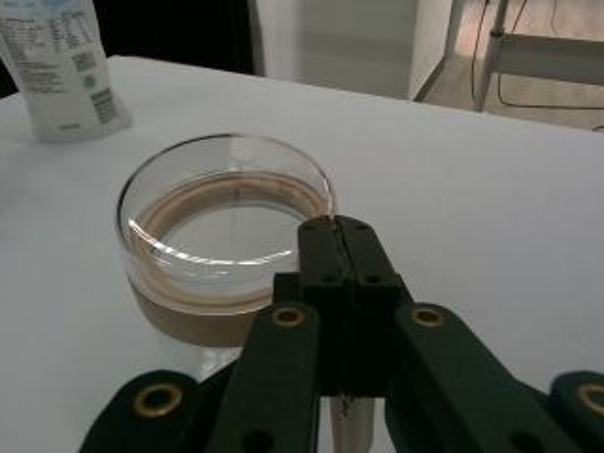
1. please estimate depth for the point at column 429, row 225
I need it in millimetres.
294 millimetres
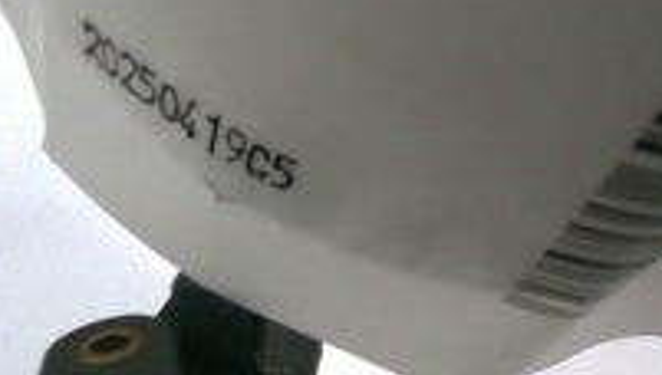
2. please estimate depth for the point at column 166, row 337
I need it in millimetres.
72 millimetres
